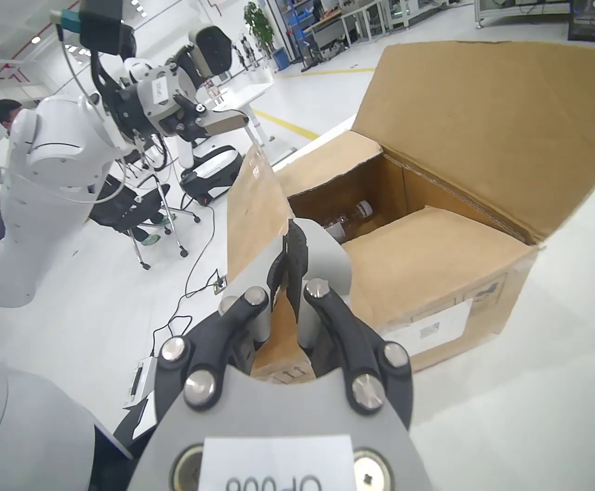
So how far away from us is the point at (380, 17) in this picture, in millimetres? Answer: I'd estimate 3709 mm.
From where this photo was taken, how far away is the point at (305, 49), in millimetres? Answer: Maybe 4685 mm.
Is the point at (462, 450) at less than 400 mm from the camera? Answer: Yes.
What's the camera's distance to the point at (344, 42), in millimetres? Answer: The point at (344, 42) sits about 4471 mm away.
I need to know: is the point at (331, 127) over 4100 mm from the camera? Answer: No.
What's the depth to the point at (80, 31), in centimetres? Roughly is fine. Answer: Approximately 16 cm.
